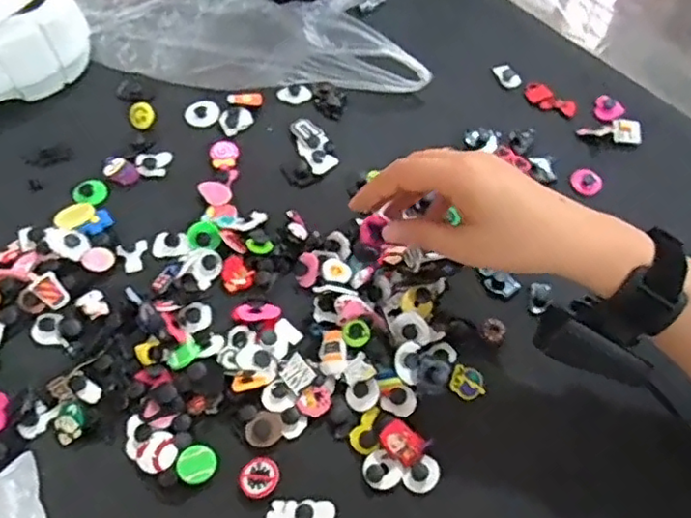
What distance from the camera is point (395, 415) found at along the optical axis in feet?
1.347

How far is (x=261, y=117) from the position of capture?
0.570 metres

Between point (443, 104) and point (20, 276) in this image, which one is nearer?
point (20, 276)

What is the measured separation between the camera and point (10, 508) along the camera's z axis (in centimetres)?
33.1

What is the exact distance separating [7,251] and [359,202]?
11.22 inches

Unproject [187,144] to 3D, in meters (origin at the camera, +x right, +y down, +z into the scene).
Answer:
(-0.132, -0.096, 0.554)

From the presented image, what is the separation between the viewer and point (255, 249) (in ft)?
1.589

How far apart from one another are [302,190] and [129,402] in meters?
0.208

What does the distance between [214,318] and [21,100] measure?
278 millimetres

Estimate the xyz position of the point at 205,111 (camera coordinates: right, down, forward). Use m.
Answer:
(-0.120, -0.128, 0.571)

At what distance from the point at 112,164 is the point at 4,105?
12.7cm

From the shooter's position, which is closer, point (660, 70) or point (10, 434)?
point (10, 434)

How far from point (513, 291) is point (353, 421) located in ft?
0.512

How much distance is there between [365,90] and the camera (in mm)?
579

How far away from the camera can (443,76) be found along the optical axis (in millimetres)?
590

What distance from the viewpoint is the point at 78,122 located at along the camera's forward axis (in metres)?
0.575

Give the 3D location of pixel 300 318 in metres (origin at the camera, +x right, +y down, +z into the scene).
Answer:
(-0.032, 0.044, 0.462)

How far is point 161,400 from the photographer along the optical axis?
42.2cm

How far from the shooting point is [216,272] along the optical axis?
0.485 m

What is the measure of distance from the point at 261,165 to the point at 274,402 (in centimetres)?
21.0

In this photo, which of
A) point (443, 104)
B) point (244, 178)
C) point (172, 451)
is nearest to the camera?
point (172, 451)

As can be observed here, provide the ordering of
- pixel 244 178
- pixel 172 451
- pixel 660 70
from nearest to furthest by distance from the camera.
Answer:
1. pixel 172 451
2. pixel 244 178
3. pixel 660 70

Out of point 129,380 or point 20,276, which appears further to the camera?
point 20,276
